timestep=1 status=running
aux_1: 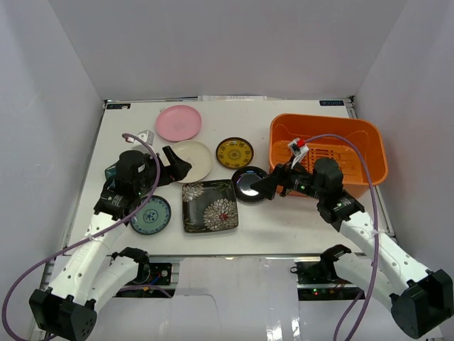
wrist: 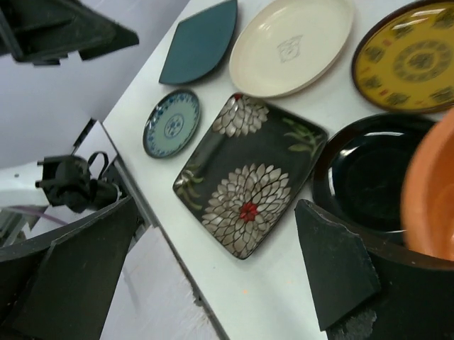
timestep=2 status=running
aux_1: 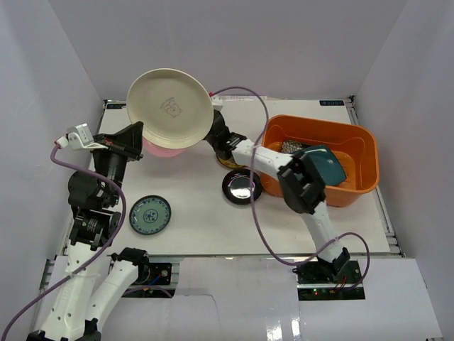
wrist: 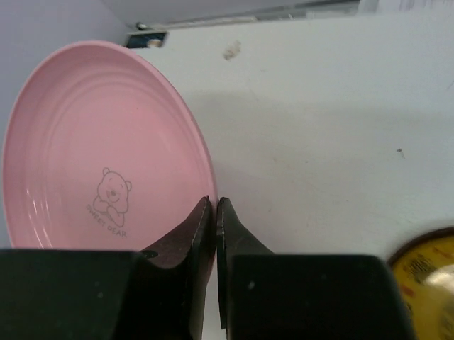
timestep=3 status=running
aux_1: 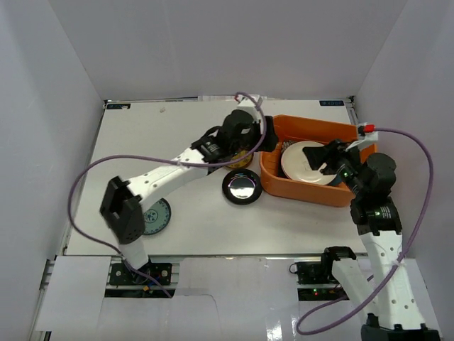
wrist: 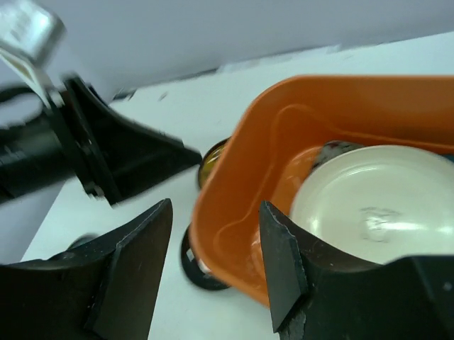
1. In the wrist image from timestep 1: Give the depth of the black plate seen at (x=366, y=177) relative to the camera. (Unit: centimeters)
30 centimeters.
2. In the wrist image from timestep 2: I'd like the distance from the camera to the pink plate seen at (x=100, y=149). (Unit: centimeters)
20 centimeters.
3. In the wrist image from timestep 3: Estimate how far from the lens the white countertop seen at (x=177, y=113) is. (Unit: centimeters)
75 centimeters.
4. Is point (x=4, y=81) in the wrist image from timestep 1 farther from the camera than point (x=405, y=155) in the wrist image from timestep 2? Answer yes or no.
Yes.
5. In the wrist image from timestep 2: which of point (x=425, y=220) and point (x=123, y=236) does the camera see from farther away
Point (x=425, y=220).
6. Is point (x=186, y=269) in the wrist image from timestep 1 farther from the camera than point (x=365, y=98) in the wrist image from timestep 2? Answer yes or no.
Yes.
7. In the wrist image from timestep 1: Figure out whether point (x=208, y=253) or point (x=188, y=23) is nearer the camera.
Point (x=208, y=253).
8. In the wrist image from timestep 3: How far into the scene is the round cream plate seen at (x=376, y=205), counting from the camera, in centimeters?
34 centimeters.
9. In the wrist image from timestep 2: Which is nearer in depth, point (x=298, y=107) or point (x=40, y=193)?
Point (x=40, y=193).
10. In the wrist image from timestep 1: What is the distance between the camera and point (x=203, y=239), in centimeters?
41 centimeters.
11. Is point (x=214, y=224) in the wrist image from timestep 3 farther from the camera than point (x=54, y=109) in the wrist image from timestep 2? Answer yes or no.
Yes.
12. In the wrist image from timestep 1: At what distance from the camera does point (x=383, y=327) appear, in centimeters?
7 centimeters.
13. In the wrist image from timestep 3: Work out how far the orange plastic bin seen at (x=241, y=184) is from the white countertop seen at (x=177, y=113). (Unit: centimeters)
43 centimeters.
